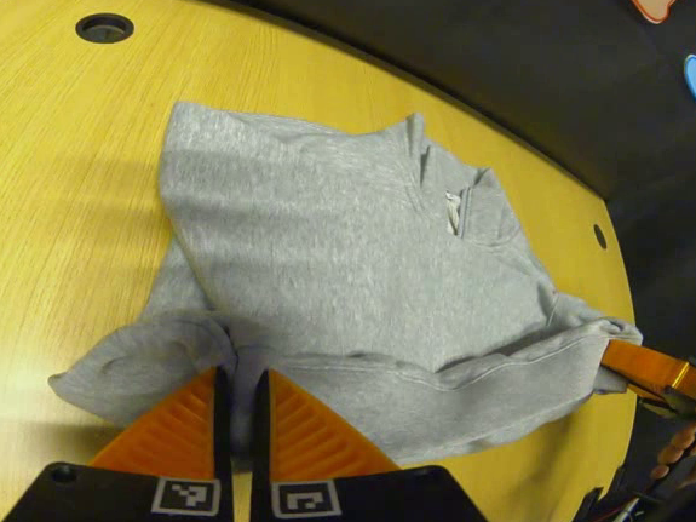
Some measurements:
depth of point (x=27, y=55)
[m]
It's about 0.180 m away.
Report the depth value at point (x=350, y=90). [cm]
About 35.0 cm.
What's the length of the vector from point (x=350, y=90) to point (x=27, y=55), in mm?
It's about 302 mm.
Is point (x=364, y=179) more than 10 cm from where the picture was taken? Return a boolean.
true
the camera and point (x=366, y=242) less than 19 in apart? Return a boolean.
true
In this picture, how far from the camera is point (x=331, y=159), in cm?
It's 26.3 cm away.
